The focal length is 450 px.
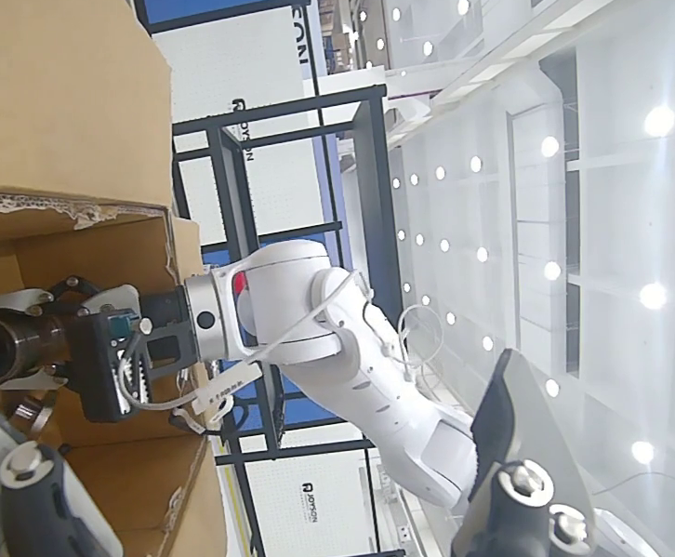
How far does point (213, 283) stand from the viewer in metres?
0.353

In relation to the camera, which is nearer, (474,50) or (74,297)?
(74,297)

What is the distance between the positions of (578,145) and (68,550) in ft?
19.091

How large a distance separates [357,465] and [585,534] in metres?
3.416

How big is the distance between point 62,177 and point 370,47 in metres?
7.206

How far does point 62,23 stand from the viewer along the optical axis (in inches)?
7.71

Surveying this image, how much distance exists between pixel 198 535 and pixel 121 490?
75mm

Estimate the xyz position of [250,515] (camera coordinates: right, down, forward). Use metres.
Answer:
(-0.642, 1.780, 3.113)

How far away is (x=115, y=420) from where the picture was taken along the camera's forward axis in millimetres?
243

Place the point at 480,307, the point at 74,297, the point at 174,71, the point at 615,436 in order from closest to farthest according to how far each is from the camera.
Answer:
1. the point at 74,297
2. the point at 174,71
3. the point at 615,436
4. the point at 480,307

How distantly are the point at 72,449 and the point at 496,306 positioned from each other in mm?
6399

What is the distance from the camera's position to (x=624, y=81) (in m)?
4.632

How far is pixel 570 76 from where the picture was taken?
5.139 meters

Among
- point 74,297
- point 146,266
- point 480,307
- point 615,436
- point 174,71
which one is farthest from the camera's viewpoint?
point 480,307

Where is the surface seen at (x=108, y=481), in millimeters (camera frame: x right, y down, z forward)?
(-199, 175, 348)

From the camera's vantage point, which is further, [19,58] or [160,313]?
[160,313]

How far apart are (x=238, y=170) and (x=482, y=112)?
5.686 metres

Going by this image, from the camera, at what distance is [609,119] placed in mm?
4792

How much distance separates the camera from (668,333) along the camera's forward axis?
4481mm

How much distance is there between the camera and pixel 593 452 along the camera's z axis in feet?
17.133

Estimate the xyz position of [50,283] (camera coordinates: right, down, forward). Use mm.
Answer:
(-278, 2, 404)

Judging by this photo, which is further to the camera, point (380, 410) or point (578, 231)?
point (578, 231)

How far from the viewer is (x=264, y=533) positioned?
323.0 cm
